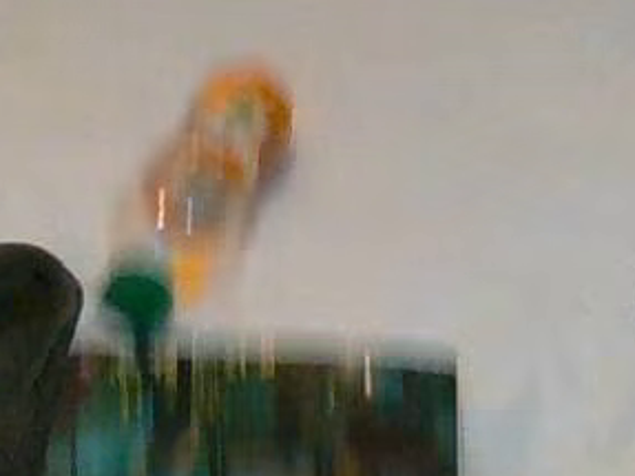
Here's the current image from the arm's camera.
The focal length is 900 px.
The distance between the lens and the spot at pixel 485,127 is 20.7 in.
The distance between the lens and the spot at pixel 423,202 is 18.0 in.
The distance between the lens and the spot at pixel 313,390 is 12.8 in.
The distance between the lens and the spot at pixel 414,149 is 19.9 in.
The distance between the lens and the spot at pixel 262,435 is 12.2 in.
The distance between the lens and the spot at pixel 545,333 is 14.5 in.
